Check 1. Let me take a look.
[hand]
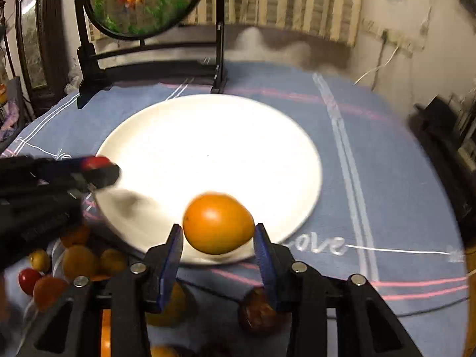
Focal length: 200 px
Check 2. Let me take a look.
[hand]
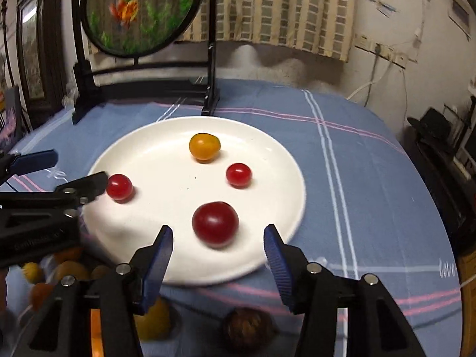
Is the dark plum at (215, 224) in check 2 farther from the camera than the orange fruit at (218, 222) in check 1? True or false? True
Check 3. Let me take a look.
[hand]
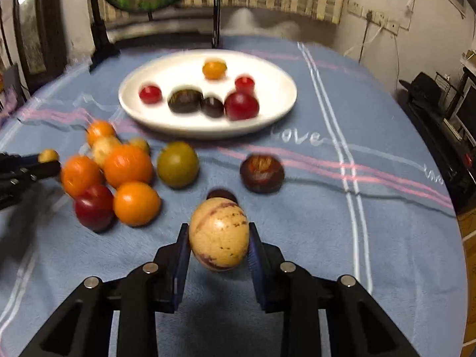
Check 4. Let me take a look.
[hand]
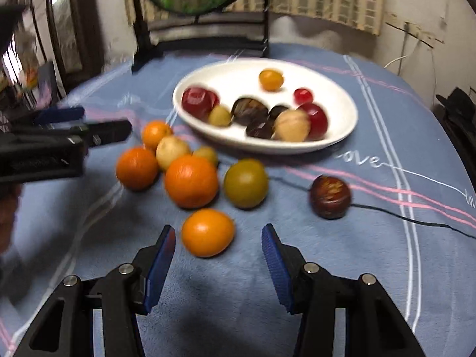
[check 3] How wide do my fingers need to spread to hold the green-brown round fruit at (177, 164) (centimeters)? Around 3.8 centimeters
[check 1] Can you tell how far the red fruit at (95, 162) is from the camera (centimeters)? Around 14.4 centimeters
